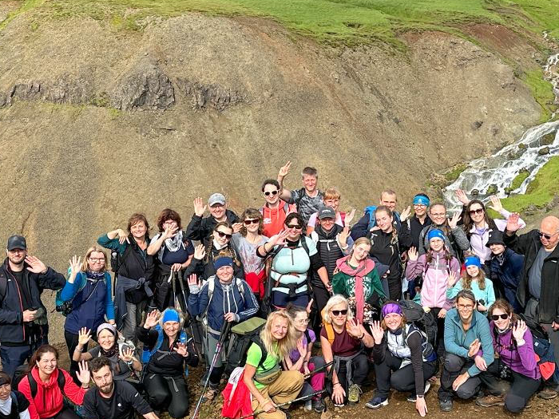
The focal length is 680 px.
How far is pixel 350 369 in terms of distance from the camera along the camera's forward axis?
12391 mm

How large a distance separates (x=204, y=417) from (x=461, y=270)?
558cm

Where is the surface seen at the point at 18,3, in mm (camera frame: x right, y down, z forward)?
(-16442, -13036, 42884)

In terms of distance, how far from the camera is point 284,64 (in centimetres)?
3930

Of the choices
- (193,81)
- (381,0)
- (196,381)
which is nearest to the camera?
(196,381)

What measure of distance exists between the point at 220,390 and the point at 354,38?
34453 millimetres

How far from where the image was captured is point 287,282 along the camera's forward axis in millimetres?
12833

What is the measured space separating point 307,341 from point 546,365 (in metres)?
4.18

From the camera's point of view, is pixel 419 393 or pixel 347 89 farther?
pixel 347 89

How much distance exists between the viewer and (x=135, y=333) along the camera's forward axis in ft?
47.7

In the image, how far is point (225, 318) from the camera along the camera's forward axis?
41.5 ft

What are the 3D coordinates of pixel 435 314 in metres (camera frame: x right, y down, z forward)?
(2.96, 1.99, 12.74)

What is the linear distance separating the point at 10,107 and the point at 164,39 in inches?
359

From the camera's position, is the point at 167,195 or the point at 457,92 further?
the point at 457,92

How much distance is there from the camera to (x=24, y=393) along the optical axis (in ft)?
37.9

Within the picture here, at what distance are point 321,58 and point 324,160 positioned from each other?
899cm

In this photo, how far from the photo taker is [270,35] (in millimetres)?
41261

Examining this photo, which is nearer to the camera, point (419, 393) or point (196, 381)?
point (419, 393)

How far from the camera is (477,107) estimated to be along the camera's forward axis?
42.9m

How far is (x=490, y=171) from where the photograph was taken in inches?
1487

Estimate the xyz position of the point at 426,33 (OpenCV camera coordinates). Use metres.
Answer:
(10.45, -12.46, 47.10)

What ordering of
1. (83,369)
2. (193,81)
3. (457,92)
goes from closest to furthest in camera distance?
(83,369), (193,81), (457,92)

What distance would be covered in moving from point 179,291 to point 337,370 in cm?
404
